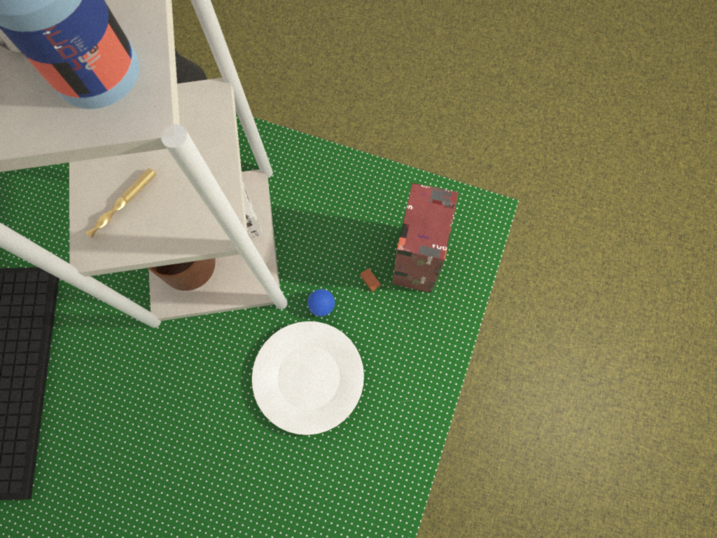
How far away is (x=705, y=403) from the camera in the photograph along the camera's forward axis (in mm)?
1691

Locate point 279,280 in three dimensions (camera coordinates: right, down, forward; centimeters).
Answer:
(-13.0, 1.9, 97.1)

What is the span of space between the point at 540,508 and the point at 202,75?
1.409 metres

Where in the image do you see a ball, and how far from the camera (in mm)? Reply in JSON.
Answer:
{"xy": [321, 302], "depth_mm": 916}

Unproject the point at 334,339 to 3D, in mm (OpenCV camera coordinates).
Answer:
(-38, 111, 929)

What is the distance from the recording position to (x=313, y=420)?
0.896m

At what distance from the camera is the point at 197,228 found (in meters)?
0.699

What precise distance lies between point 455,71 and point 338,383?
1.434m

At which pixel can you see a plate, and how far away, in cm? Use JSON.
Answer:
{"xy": [307, 377], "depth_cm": 92.2}

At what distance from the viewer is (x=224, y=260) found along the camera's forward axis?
0.966 m

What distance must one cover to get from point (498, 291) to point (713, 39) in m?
1.190

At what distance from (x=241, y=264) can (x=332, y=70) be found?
49.75 inches

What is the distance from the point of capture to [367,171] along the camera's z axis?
40.28 inches

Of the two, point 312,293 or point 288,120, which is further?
point 288,120

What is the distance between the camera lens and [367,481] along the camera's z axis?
0.881m

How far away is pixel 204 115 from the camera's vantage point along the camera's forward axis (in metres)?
0.742

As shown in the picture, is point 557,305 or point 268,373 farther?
point 557,305

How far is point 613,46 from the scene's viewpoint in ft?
6.664

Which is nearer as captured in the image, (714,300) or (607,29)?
(714,300)
